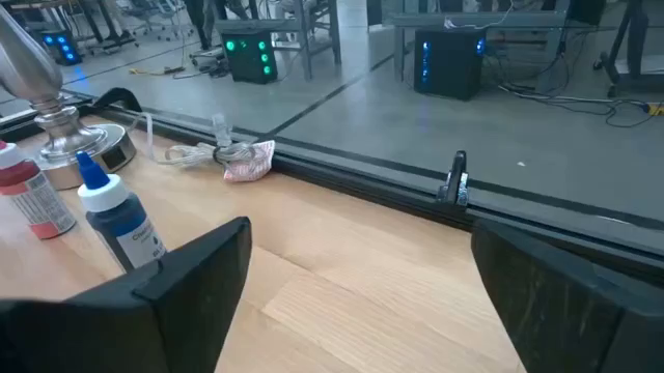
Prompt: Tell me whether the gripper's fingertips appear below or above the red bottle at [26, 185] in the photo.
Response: In the photo, the gripper's fingertips are below the red bottle at [26, 185].

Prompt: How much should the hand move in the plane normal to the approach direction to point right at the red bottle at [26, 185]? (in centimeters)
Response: In the gripper's frame, pointing the fingers straight at the red bottle at [26, 185] calls for a shift of 30 centimeters to the left and 5 centimeters down.

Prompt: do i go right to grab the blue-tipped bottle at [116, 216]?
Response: no

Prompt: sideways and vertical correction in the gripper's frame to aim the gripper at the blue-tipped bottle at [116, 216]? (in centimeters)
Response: Move 16 centimeters to the left and 4 centimeters down.

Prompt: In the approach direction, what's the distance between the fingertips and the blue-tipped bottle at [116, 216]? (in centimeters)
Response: 12 centimeters in the pointing direction.

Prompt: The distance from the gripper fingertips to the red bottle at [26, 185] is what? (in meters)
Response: Looks like 0.37 meters.

